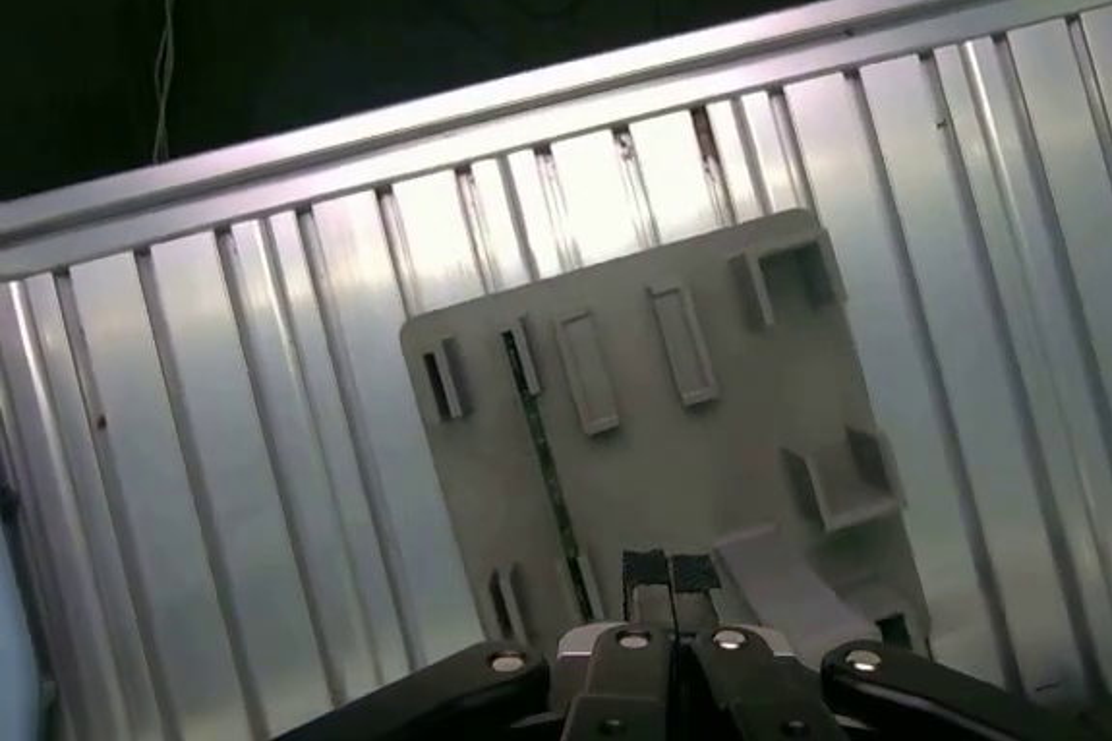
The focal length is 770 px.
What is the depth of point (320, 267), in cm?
37.4
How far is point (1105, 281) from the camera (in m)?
0.382
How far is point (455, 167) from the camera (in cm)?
37.5
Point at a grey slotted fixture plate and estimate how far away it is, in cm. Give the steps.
Location: (693, 376)
Opposite edges: (458, 540), (873, 422)
Span in the image = √((873 − 458)² + (540 − 422)²) = 431 px
Actual span ≈ 20.5 cm
Distance from the camera = focal length × actual span ÷ span in the image = 770 × 20.5 ÷ 431 = 36.6 cm
